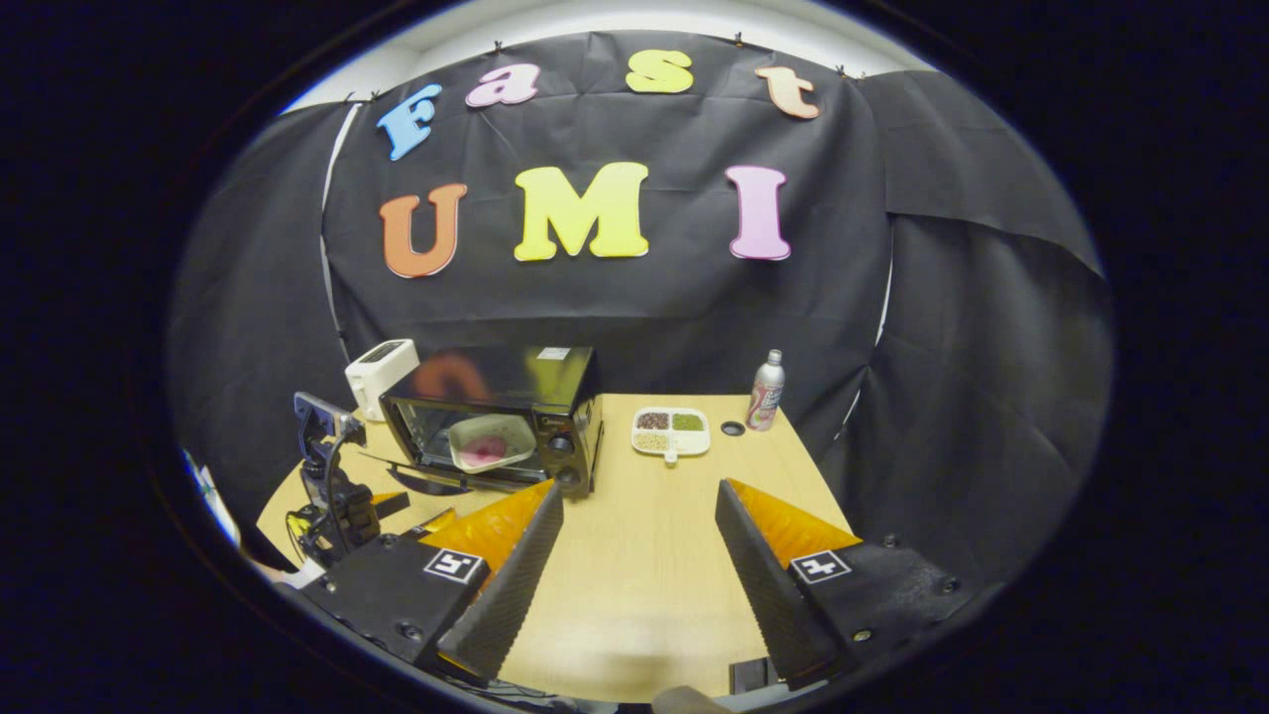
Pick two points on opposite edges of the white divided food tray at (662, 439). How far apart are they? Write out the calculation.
Physical size ≈ 15.5 cm
Edges: (631, 434), (709, 434)
Apparent size = 709 - 631 = 78 px
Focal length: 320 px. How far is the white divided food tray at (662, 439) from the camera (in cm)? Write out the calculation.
Distance = focal length × physical size / apparent size = 320 × 15.5 / 78 = 63.6 cm
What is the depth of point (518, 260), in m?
0.736
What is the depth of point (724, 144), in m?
0.609
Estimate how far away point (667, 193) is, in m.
0.674
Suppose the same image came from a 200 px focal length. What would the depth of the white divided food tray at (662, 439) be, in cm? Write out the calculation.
Distance = focal length × physical size / apparent size = 200 × 15.5 / 78 = 39.7 cm
